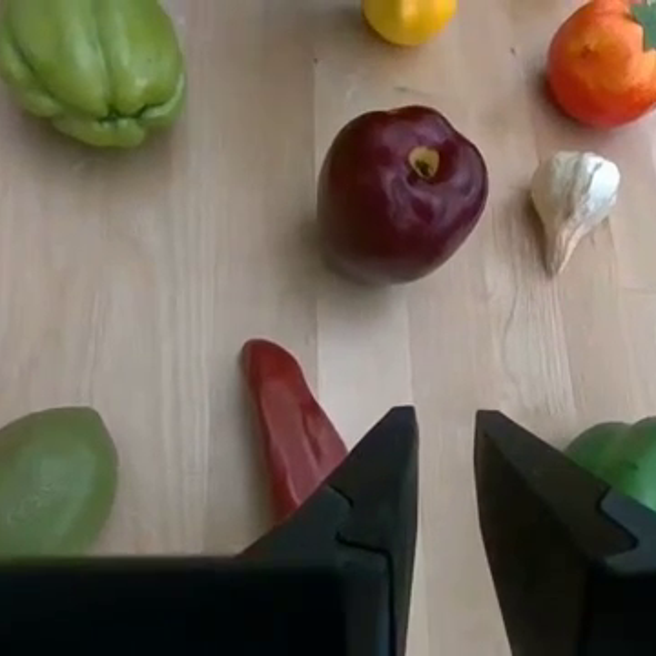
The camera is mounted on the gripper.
**What planar move lines the claw up with the tomato-like orange fruit at (615, 55), no forward motion, in cm?**
Right 11.5 cm, then up 8.6 cm

**Which way should the end effector shift to line up with the green pepper at (642, 456), left or right?**
Right

**how far in front of the tool tip is the green pepper at (642, 456), along the approach
Measure in cm.**
11.7 cm

**How distant is the dark red apple at (403, 170) from the gripper fingertips, in cm?**
14.6 cm

**Where is the red chili at (307, 449) relative to my fingertips, in my own frame, in cm?**
Left 4.5 cm, then down 6.9 cm, then forward 10.4 cm

